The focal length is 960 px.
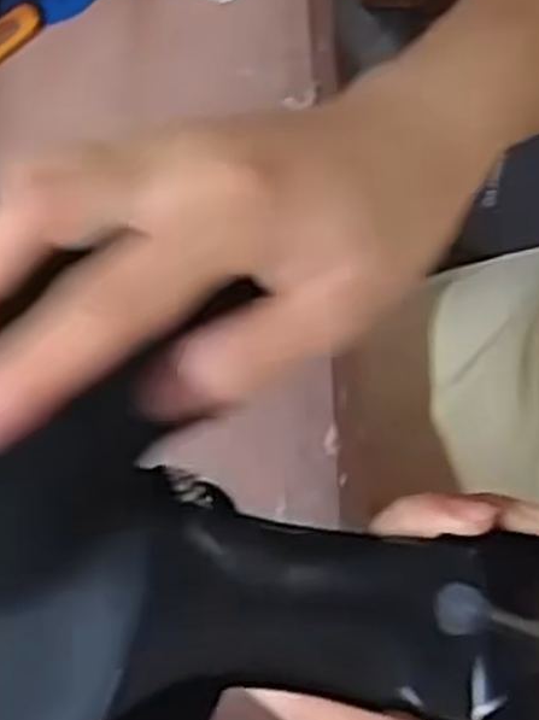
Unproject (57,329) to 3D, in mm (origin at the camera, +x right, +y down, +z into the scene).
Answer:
(-45, -7, 207)

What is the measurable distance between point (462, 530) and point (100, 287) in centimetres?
12.8

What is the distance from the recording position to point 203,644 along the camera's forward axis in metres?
0.26

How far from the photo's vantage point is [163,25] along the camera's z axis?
51.3 centimetres

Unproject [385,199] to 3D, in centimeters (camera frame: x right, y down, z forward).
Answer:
(3.0, -4.1, 24.3)

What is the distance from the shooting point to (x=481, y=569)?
0.28 meters

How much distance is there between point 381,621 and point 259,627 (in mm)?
33

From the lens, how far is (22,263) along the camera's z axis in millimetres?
220

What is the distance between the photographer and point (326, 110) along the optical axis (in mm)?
260

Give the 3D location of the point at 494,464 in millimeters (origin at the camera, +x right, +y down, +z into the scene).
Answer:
(120, 52, 535)

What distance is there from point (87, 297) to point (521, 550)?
0.479ft

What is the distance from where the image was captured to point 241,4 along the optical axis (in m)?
0.52

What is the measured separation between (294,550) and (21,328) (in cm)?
11.1

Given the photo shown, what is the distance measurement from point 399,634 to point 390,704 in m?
0.02

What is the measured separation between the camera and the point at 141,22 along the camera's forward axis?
510 mm

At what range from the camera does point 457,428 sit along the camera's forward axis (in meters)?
0.55

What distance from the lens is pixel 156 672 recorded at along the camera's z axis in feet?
0.83

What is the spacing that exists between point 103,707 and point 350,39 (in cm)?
121.7
